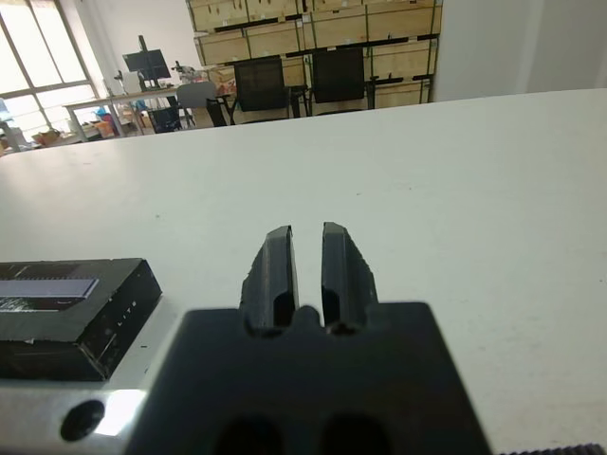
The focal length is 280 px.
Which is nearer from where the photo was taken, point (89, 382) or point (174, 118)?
point (89, 382)

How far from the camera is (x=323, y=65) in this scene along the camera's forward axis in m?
2.227

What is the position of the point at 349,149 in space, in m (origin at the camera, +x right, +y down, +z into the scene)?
(0.047, -0.123, 0.366)

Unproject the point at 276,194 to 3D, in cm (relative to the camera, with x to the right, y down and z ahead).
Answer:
(-3.5, -4.6, 26.5)

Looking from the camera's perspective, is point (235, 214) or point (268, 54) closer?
point (235, 214)

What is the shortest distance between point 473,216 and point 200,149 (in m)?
0.423

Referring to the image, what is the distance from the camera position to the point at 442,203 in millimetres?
213

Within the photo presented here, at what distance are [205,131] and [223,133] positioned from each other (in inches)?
2.36

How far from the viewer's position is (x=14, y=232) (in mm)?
258

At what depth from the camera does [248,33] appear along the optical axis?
8.146 ft

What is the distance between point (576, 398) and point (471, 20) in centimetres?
277.6

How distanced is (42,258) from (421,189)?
0.996ft

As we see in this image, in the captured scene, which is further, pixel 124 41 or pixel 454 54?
pixel 124 41

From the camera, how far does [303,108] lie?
249.8 centimetres

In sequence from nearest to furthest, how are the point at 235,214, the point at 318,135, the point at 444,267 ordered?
1. the point at 444,267
2. the point at 235,214
3. the point at 318,135

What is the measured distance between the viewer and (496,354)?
0.341 ft

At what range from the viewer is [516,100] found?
19.64 inches

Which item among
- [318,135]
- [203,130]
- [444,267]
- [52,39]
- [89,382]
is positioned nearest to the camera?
[89,382]

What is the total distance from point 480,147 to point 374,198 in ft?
0.579

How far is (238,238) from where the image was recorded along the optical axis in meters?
0.201

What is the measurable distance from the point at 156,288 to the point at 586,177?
328mm

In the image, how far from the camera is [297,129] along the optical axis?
0.504 m

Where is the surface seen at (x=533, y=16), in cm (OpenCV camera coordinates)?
(153.9, -159.0, 188.8)
